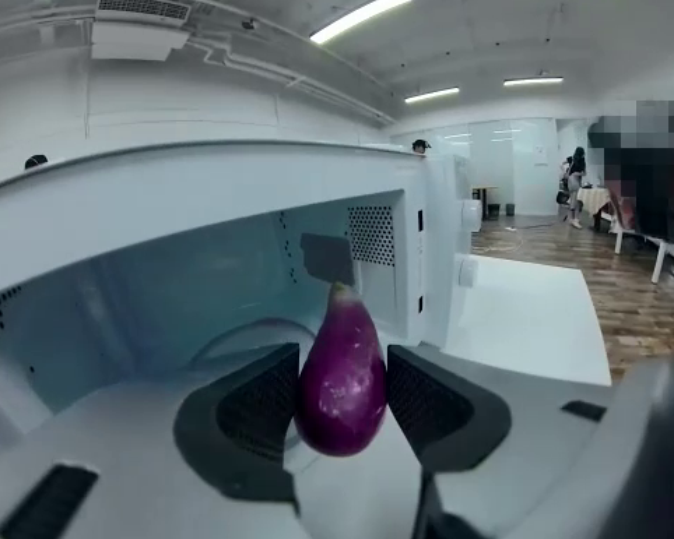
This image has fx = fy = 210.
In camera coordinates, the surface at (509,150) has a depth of 372.0 centimetres.
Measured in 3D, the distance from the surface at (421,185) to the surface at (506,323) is 30.4 centimetres.
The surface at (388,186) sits 16.6 centimetres from the camera.
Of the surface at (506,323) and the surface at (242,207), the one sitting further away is the surface at (506,323).
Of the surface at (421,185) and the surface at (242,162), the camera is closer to the surface at (242,162).
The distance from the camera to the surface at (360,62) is 318.5 centimetres.
